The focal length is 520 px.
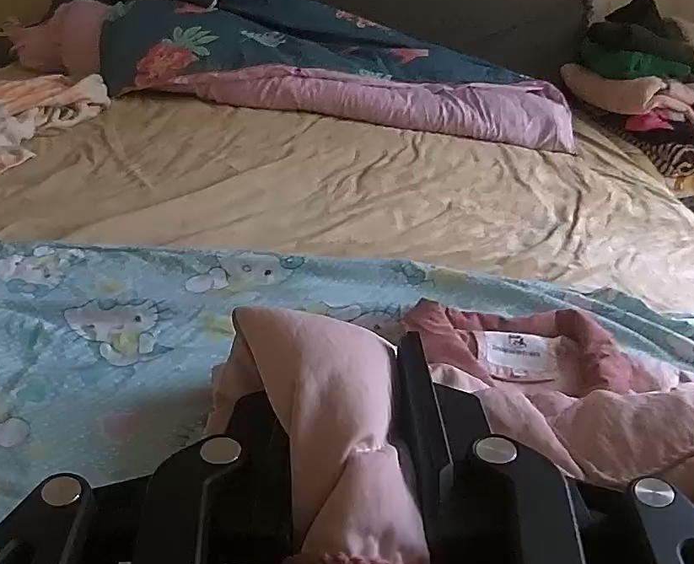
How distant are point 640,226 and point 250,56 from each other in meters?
0.93

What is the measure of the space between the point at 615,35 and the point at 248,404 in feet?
6.54

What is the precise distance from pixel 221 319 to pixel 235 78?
30.81 inches

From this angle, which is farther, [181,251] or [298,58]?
[298,58]

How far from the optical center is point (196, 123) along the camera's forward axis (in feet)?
3.31

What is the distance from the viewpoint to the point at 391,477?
8.0cm

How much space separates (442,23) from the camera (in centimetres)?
172.6

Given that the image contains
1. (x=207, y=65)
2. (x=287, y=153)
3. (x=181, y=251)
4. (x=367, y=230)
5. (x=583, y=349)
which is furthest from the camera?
(x=207, y=65)

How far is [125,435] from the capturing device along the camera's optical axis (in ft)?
1.19

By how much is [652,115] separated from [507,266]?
120.3 centimetres

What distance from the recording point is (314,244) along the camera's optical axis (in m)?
0.67

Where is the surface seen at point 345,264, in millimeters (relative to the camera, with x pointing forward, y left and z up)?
(598, 2, 20)

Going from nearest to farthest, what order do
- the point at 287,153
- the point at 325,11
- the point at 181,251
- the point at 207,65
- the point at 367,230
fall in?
the point at 181,251 < the point at 367,230 < the point at 287,153 < the point at 207,65 < the point at 325,11

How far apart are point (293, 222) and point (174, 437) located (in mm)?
394

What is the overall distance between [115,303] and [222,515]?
45.6 centimetres

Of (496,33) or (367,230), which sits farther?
(496,33)

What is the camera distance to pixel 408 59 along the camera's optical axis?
1.23 meters

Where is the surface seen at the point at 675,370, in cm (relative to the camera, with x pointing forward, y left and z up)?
(49.3, -36.5, -10.9)

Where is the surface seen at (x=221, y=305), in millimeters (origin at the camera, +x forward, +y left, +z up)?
(511, 125, -25)

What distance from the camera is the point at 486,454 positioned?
0.258ft

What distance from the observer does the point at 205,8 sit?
47.35 inches

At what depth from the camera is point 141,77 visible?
1081 mm

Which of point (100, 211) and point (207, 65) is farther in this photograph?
point (207, 65)
